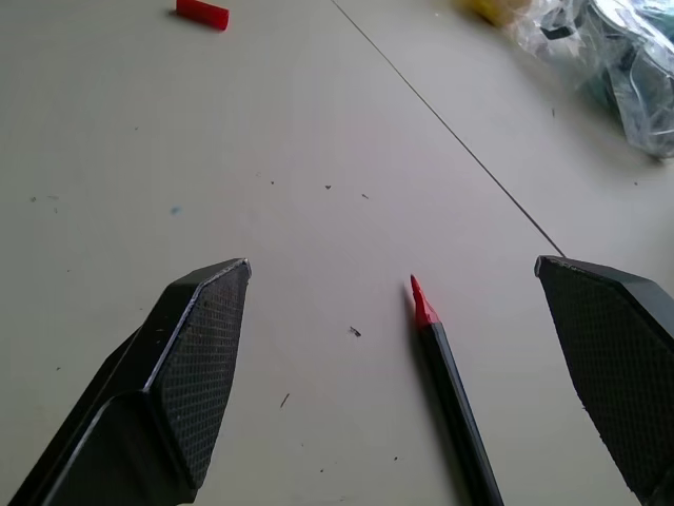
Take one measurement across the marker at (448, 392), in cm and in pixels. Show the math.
Physical size ≈ 1.1 cm
Endpoints: (438, 396), (464, 388)
Size in the image = √((464 - 438)² + (396 - 388)²) = 27 px
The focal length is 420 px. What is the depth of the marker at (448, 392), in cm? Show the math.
Distance from the camera = focal length × physical size / size in the image = 420 × 1.1 / 27 = 17.1 cm
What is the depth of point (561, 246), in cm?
26.1
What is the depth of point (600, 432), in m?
0.078
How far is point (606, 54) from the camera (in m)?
0.386
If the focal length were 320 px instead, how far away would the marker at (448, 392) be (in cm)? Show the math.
Distance from the camera = focal length × physical size / size in the image = 320 × 1.1 / 27 = 13.0 cm
